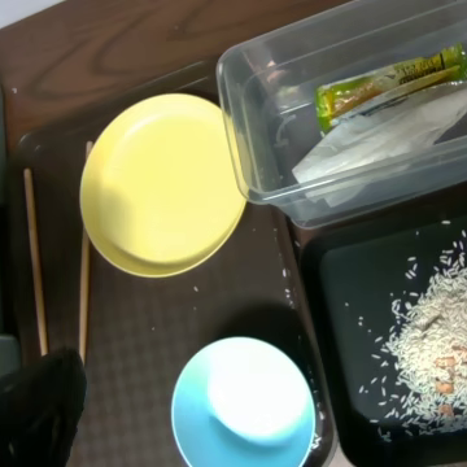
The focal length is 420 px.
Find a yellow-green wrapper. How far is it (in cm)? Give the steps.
Position in the image: (401, 78)
Edge pixels: (317, 111), (465, 56)
Span in the image = √((465 - 317)² + (111 - 56)²) = 158 px
Physical span ≈ 13.2 cm
Distance from the camera = focal length × physical span / span in the image = 420 × 13.2 / 158 = 35.1 cm
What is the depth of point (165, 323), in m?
0.408
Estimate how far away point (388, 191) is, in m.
0.341
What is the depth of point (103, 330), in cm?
42.3
